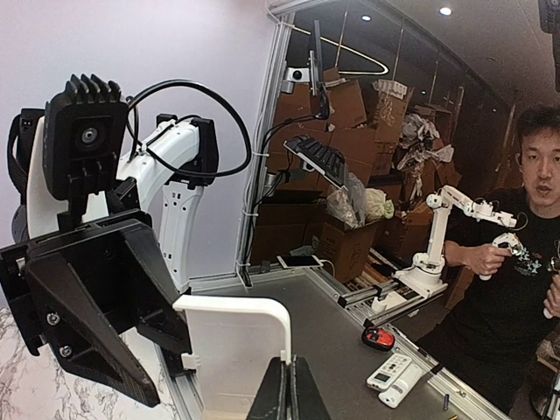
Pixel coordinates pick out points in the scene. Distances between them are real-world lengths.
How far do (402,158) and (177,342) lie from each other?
10.711 ft

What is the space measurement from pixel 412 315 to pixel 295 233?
1.574 m

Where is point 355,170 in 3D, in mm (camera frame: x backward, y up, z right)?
(-2636, 422, 643)

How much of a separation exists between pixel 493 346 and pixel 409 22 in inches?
133.84

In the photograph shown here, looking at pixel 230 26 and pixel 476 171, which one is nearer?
pixel 230 26

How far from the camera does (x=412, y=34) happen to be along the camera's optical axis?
2.757 metres

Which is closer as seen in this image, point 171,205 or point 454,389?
point 171,205

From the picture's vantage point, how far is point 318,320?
0.719 m

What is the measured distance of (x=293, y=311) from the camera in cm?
74.1

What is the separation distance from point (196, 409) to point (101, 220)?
0.429 metres

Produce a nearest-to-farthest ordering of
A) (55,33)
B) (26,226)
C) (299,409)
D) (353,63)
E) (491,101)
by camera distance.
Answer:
(299,409) → (26,226) → (55,33) → (353,63) → (491,101)

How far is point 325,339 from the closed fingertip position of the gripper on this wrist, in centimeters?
61.7

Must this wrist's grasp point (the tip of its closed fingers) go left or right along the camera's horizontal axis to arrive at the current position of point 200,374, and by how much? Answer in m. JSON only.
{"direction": "left", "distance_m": 0.032}

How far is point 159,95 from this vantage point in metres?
0.561

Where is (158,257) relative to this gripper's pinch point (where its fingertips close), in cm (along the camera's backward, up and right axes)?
(-4.7, 3.2, -6.5)

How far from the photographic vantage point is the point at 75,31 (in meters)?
0.404

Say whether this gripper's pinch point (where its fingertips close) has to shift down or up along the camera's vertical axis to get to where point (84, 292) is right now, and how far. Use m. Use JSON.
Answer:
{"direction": "up", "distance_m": 0.022}

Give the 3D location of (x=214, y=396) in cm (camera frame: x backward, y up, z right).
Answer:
(-9.4, -6.7, -2.6)

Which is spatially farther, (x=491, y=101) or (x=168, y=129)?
(x=491, y=101)

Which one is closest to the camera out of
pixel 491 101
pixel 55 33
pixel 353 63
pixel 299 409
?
pixel 299 409

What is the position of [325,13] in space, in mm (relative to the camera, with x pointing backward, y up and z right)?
(-2322, 1909, 382)

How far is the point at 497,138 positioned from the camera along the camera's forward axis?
3.683m

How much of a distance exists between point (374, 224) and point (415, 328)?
89.5 cm

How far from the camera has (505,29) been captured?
1.936 m

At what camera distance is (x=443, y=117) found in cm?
324.3

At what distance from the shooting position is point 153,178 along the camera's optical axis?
0.327m

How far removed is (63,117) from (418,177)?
345.1cm
